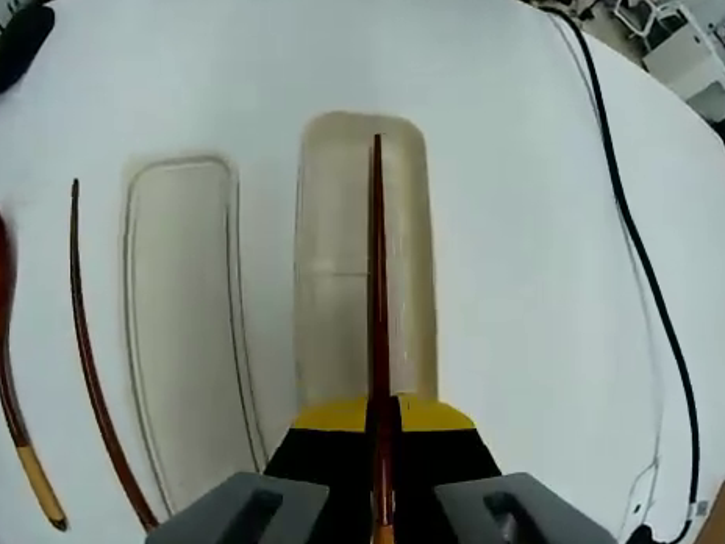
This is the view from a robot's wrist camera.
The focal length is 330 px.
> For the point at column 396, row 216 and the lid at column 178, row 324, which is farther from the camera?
It's the point at column 396, row 216.
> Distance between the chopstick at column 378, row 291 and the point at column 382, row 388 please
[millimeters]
~39 mm
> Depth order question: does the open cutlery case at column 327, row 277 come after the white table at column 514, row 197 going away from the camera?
no
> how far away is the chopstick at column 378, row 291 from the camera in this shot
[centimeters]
Close to 13.2 cm.
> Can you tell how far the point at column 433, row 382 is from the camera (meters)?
The point at column 433, row 382 sits about 0.140 m away.
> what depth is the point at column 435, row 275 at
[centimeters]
It's about 14.8 cm away.
